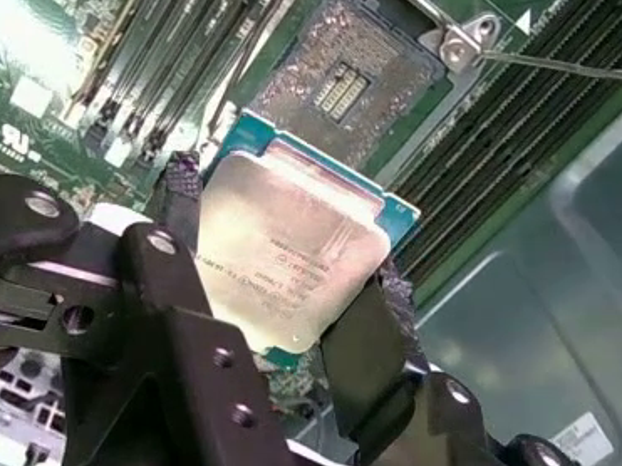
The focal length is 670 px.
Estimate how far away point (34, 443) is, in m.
0.248
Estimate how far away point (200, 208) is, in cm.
14.0
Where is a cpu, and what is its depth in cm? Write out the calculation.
Position in the image: (302, 264)
Endpoints: (200, 195), (358, 293)
Size in the image = sqrt((358 - 200)**2 + (293 - 195)**2) = 186 px
Physical size ~ 4.2 cm
Distance = focal length * physical size / size in the image = 670 * 4.2 / 186 = 15.1 cm
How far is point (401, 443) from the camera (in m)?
0.115
